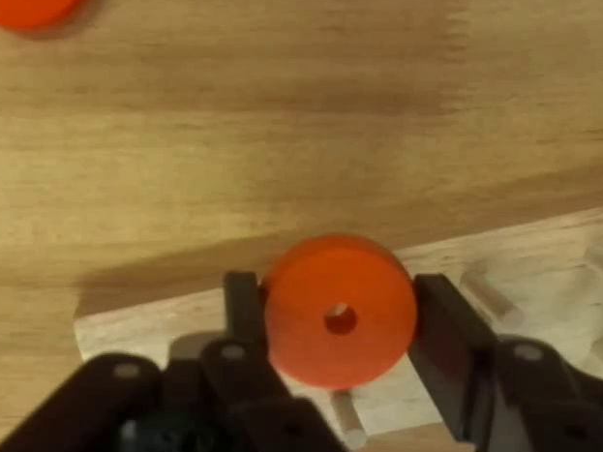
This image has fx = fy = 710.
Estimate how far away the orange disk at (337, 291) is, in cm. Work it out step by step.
Actual span ≈ 3.5 cm
Edge pixels: (330, 236), (350, 387)
Apparent span = √((350 - 330)² + (387 - 236)²) = 152 px
Distance = focal length × actual span / apparent span = 710 × 3.5 / 152 = 16.3 cm
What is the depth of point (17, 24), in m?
0.170
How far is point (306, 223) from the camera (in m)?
0.195
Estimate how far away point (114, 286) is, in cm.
19.9
